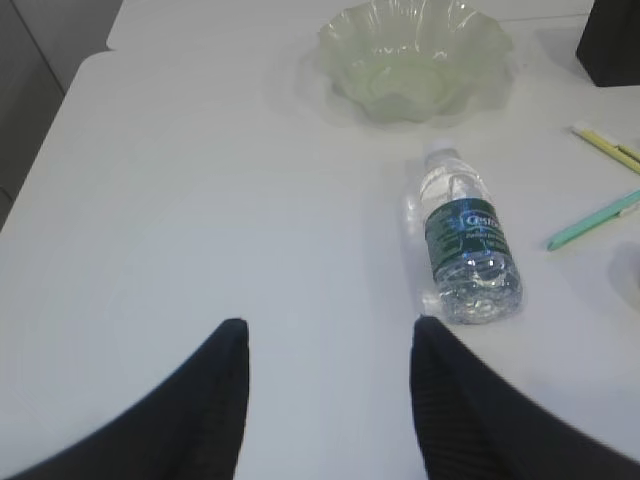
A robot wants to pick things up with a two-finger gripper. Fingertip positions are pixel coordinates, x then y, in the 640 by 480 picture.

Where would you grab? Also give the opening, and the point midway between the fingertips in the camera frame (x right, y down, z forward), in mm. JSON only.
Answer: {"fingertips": [[408, 214], [512, 242]], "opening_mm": 87, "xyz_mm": [117, 4, 416]}

